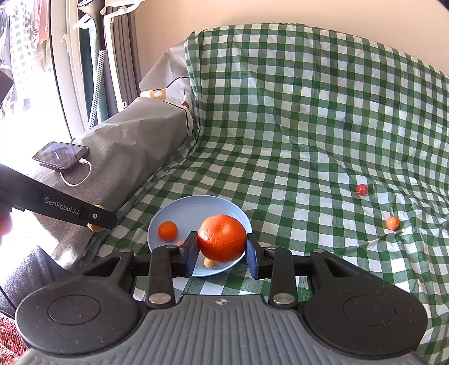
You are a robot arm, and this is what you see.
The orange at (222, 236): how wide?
3.0 centimetres.

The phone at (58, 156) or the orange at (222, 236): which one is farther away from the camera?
The phone.

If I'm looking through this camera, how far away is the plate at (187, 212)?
43.3 centimetres.

